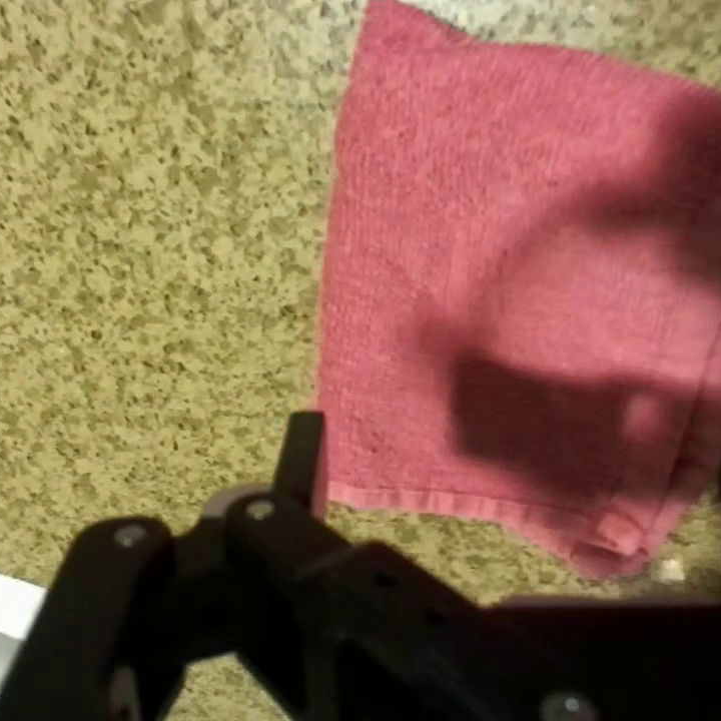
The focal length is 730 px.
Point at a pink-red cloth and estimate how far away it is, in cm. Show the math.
Location: (589, 248)
Endpoints: (497, 522), (631, 66)
Apparent size = √((631 − 497)² + (522 − 66)²) = 475 px
Actual size ≈ 14.8 cm
Depth = focal length × actual size ÷ apparent size = 730 × 14.8 ÷ 475 = 22.7 cm
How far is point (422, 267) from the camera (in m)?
0.23
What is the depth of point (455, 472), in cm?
25.4
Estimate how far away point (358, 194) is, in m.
0.23
